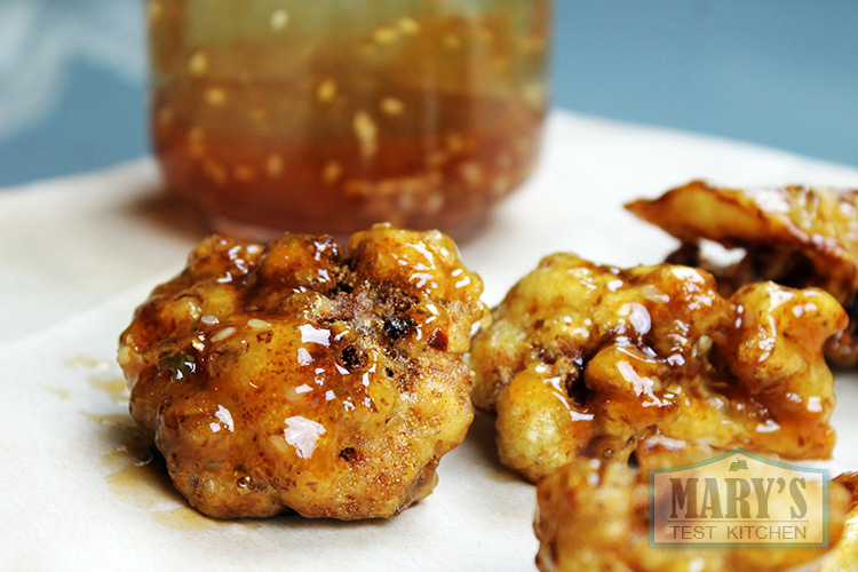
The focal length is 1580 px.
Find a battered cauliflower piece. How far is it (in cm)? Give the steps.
Position in the image: (652, 364)
Opposite edges: (474, 364), (827, 367)
Span in the image = sqrt((827 - 474)^2 + (367 - 364)^2) = 353 px
Real span: about 5.0 cm
Depth = focal length * real span / span in the image = 1580 * 5.0 / 353 = 22.4 cm
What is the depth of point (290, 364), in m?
0.202
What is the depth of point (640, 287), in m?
0.225
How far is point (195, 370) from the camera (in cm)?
20.6
